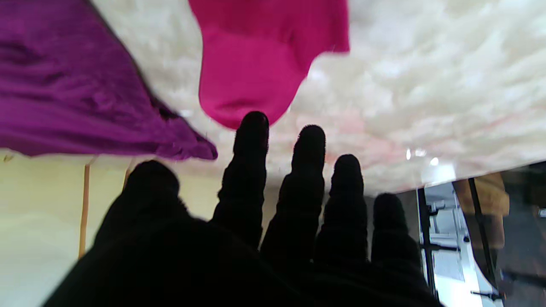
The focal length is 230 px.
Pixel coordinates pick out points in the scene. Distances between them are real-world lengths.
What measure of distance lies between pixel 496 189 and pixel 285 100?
4.415 ft

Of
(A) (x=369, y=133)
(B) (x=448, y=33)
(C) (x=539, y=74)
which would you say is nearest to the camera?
(B) (x=448, y=33)

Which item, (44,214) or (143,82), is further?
(44,214)

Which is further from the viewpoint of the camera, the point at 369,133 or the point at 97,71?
the point at 369,133

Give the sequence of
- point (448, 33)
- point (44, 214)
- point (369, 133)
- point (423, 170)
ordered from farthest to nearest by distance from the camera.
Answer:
point (44, 214) → point (423, 170) → point (369, 133) → point (448, 33)

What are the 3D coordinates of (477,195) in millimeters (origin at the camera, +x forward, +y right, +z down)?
(1022, 899, 204)

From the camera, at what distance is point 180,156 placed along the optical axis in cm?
35.1

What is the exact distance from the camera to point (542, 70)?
0.528ft

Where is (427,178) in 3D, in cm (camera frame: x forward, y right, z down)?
(43.3, 28.5, 5.3)

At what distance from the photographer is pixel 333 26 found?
0.137 m

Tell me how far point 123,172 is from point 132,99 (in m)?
0.504

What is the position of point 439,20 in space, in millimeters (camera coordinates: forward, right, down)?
(131, 93, -73)

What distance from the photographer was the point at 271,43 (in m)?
0.154

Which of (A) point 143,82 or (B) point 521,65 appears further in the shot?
(A) point 143,82

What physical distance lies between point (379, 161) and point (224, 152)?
242 millimetres

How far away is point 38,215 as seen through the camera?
0.543m

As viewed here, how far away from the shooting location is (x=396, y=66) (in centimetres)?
16.7

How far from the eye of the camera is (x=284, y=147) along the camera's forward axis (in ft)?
1.078

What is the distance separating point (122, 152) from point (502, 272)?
4.452ft

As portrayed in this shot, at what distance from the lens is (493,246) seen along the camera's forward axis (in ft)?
3.116

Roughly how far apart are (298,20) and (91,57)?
0.501ft

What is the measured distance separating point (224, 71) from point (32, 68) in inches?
6.21

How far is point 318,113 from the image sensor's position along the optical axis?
0.768 ft
